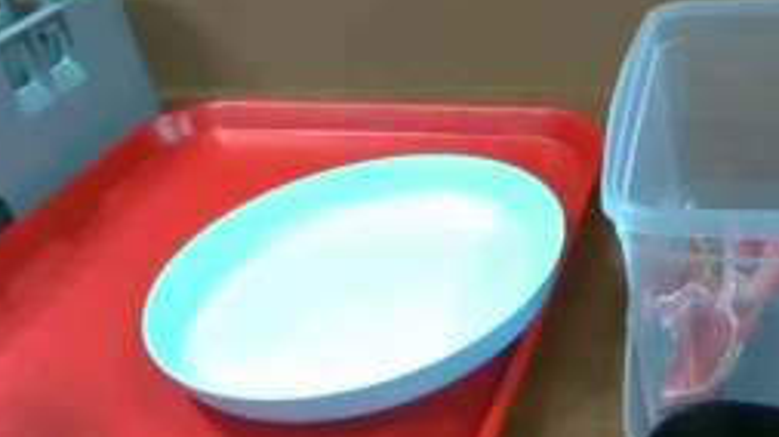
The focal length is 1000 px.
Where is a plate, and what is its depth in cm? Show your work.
Location: (358, 281)
Edges: (146, 347), (565, 233)
Size in the image = √((565 − 146)² + (347 − 233)²) = 434 px
Real size ≈ 18.5 cm
Depth = focal length × real size / size in the image = 1000 × 18.5 / 434 = 42.6 cm
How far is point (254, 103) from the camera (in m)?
0.631
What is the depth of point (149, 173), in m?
0.595
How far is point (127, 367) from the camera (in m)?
0.428
